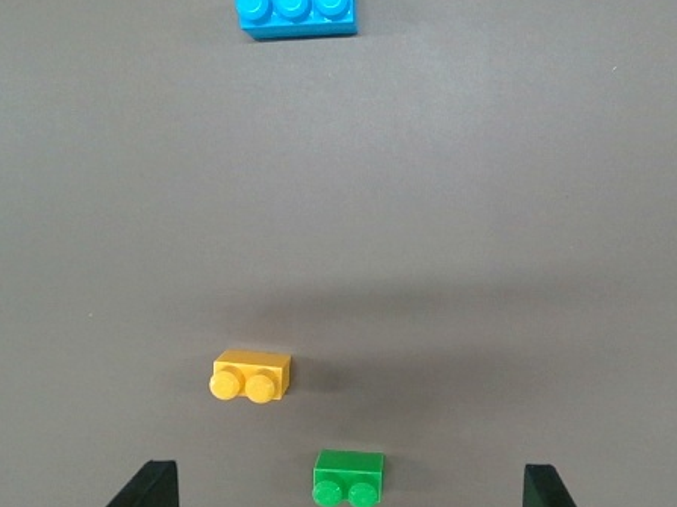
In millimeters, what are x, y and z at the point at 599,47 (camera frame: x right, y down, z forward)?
(225, -178, 488)

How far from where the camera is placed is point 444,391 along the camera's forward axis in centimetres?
55.0

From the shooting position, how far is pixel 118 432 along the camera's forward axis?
1.953 feet

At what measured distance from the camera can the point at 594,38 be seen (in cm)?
48.8

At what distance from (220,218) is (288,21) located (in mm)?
184

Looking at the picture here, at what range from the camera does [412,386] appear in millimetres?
553

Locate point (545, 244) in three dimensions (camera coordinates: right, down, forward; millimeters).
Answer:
(189, -8, 519)

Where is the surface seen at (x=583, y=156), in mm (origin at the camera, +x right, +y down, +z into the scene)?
(218, -86, 503)

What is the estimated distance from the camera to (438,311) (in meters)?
0.539

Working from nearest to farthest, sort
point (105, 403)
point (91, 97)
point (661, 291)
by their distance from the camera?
point (661, 291)
point (91, 97)
point (105, 403)

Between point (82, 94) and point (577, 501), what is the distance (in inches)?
23.73

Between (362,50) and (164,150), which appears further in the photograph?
(164,150)

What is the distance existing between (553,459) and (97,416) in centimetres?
44.6

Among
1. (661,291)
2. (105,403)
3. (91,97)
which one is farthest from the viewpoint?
(105,403)

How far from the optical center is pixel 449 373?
0.547m

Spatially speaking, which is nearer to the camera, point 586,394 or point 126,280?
point 586,394

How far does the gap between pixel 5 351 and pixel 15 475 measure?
13.0 cm

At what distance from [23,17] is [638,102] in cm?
54.8

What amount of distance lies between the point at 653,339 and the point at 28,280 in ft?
1.940

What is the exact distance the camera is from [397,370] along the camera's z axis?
552mm

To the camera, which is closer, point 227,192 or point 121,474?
point 227,192

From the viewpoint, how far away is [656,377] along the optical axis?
1.718ft

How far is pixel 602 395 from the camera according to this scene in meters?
0.532
